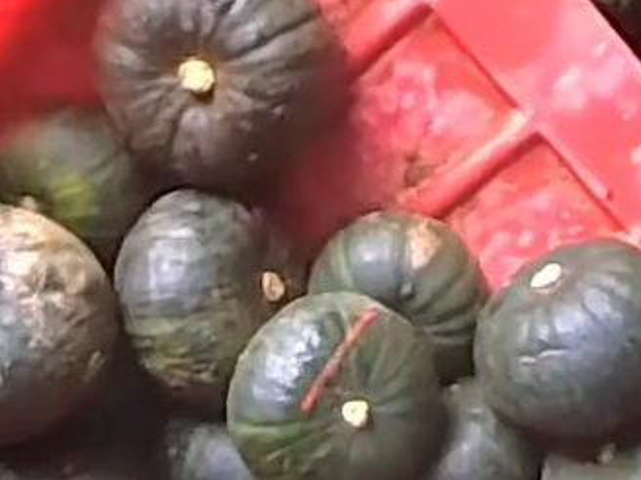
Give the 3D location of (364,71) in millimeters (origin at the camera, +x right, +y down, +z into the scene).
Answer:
(20, -74, 525)

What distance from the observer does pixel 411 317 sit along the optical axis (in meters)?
0.51

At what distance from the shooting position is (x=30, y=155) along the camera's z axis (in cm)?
51.0

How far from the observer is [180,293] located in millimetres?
482

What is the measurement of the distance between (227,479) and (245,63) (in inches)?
7.00

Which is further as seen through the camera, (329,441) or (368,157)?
(368,157)

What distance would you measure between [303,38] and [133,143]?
0.291 feet

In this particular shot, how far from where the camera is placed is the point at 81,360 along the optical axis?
0.47 meters

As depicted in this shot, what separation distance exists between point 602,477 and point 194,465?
17.8cm

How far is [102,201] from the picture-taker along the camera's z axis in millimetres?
515

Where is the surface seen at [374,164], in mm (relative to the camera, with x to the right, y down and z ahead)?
(25, -34, 543)

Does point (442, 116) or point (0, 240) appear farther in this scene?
point (442, 116)

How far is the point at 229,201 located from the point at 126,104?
59mm

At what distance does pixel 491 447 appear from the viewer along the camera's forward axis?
501mm

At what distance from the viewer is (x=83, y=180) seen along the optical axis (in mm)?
511

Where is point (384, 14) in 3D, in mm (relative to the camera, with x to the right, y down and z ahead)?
(27, -96, 511)

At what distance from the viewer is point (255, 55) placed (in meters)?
0.47

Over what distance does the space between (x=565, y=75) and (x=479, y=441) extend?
0.16 metres

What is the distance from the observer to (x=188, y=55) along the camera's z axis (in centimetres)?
47.9

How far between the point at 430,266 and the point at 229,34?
127 mm
